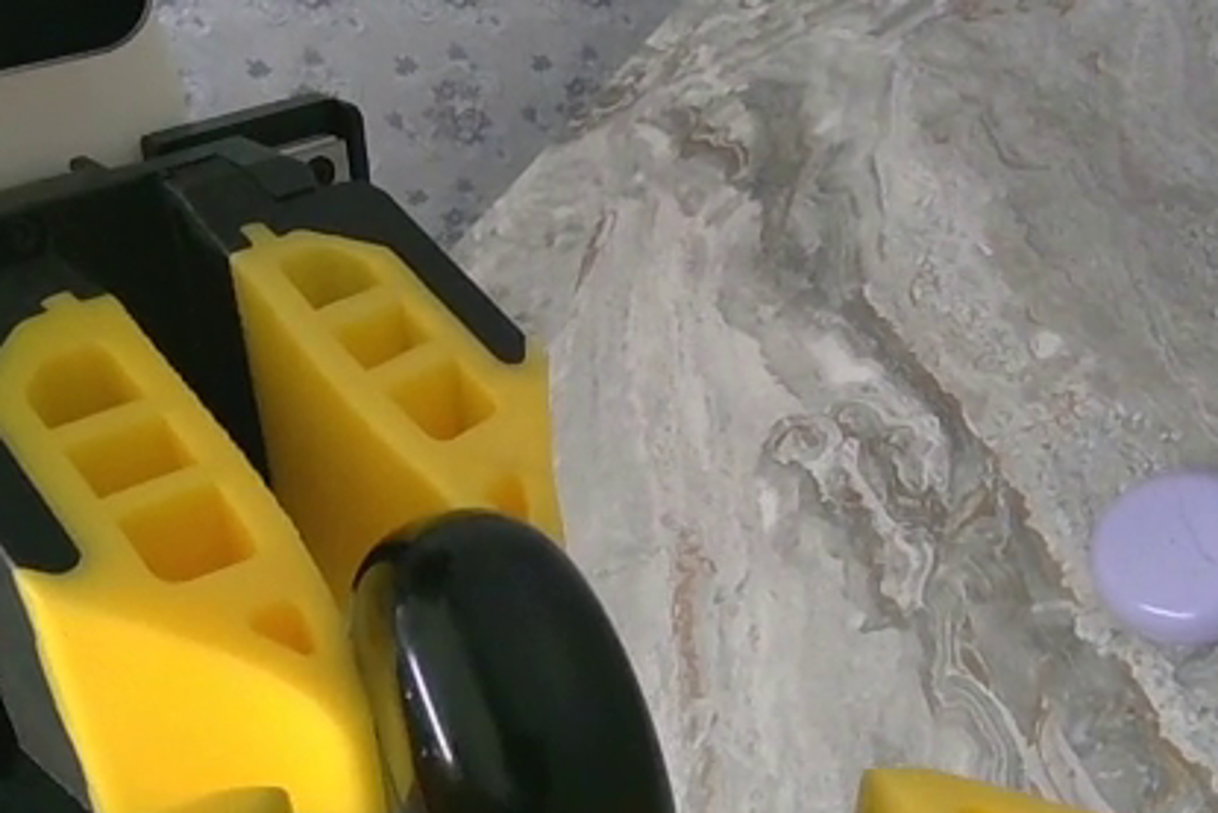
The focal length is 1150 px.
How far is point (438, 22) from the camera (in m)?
0.686
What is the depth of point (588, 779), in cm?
9.2
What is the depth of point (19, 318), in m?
0.129
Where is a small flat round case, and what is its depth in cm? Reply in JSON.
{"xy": [1190, 559], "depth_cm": 30.7}
